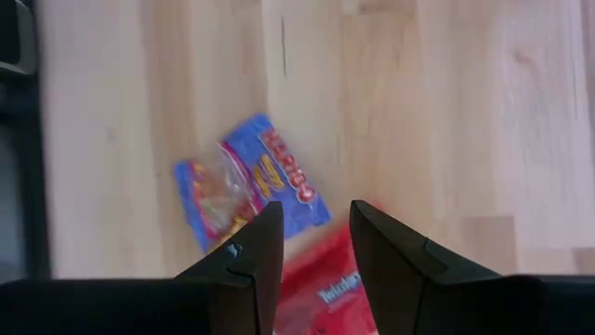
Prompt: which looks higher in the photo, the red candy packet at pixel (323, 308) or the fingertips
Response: The fingertips are higher in the photo.

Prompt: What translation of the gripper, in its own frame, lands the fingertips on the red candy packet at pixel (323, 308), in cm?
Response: In the end effector's own frame, reaching the red candy packet at pixel (323, 308) takes a move of 0.5 cm to the right, 7.8 cm down and 3.3 cm forward.

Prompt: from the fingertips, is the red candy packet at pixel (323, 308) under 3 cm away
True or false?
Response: false

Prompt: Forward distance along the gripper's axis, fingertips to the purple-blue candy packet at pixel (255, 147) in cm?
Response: Estimated 7.0 cm.

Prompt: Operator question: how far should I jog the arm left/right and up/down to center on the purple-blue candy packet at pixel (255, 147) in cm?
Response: Shift it 3.4 cm to the left and 0.4 cm up.

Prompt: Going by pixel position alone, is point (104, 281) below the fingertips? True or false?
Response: True.

